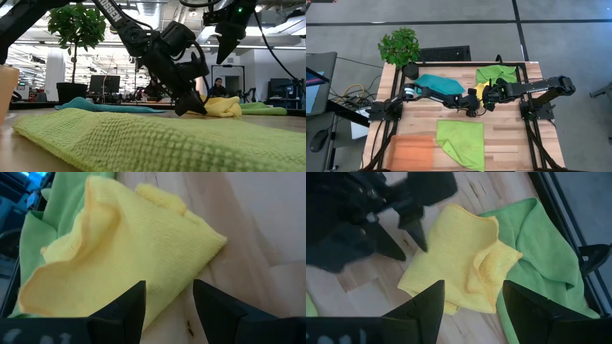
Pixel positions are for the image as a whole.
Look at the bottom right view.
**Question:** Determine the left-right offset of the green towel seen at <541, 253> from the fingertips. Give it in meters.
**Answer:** Maybe 0.154 m right.

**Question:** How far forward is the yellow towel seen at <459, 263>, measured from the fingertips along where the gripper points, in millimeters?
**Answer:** Estimated 125 mm.

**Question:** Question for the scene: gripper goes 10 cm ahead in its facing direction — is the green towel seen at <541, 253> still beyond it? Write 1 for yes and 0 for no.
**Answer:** 1

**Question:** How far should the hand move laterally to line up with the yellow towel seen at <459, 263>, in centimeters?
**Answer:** 1.2 cm left, roughly.

